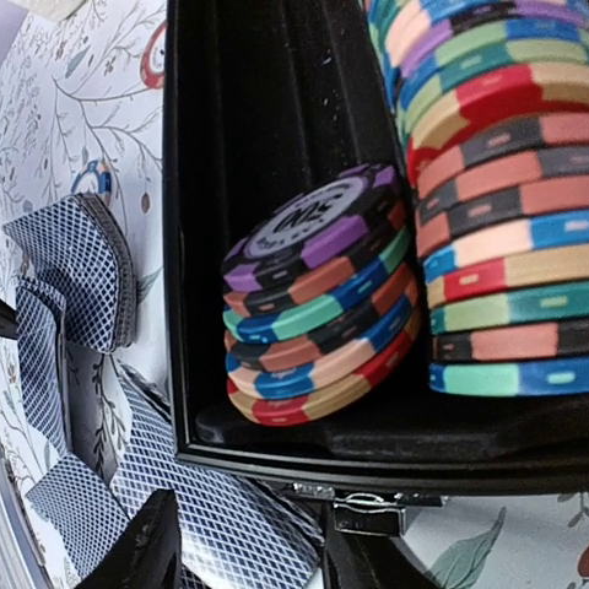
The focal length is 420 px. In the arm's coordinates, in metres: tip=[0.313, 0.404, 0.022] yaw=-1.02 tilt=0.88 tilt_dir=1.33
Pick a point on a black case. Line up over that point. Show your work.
Black case: pixel (274, 104)
Where the gripper would land: (278, 493)
Gap right in the picture ≈ 0.009 m
Gap up in the picture ≈ 0.104 m
Picture right, in the arm's axes = (cos(yaw), sin(yaw)) = (cos(-1.02), sin(-1.02)) = (0.523, -0.852)
Picture up, in the arm's axes = (-sin(yaw), cos(yaw)) = (0.852, 0.523)
Move = gap right × picture right + gap up × picture up = 0.009 × (0.523, -0.852) + 0.104 × (0.852, 0.523) = (0.093, 0.047) m
Goal = tip + move = (0.313, 0.404) + (0.093, 0.047) = (0.406, 0.451) m
Length of the move = √(0.093² + 0.047²) = 0.104 m
Already lined up (within 0.02 m)? 0.104 ≥ 0.02, so no
